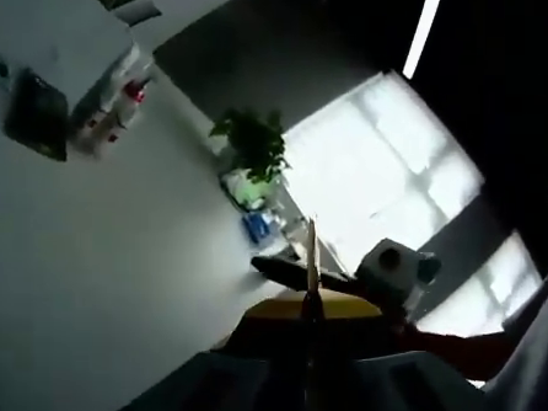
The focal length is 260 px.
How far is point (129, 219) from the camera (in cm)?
34.7
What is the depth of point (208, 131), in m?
1.433
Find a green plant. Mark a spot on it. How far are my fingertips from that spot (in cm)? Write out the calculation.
Where the fingertips would meet: at (307, 273), depth ≈ 12.4 cm
Green plant: at (254, 137), depth ≈ 115.3 cm
Ahead = object depth - fingertip depth = 115.3 - 12.4 = 102.9 cm
Right of the fingertips ≈ -25.9 cm
Down from the fingertips ≈ -21.2 cm
Total distance = sqrt(ahead^2 + right^2 + down^2) = sqrt(102.9^2 + (-25.9)^2 + (-21.2)^2) = 108.2 cm
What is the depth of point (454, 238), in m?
2.384
